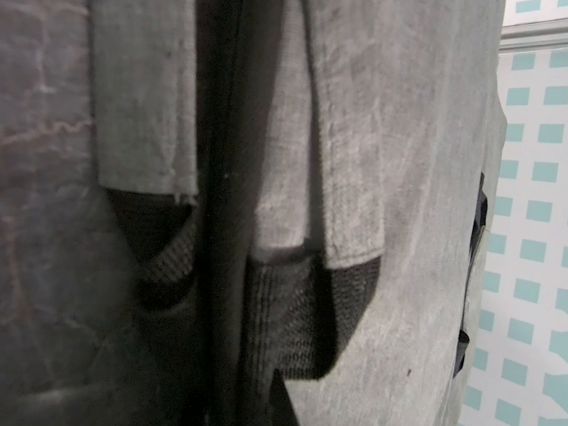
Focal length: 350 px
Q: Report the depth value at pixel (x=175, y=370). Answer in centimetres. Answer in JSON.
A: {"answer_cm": 8}
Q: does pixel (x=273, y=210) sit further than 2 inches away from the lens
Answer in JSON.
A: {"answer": true}
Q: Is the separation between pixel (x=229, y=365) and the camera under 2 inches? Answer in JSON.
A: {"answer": false}
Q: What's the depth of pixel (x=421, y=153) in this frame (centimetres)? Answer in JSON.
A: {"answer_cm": 14}
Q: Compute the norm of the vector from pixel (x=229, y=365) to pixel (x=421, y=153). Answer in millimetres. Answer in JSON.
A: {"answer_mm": 107}
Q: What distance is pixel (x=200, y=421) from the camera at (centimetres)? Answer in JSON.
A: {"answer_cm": 7}
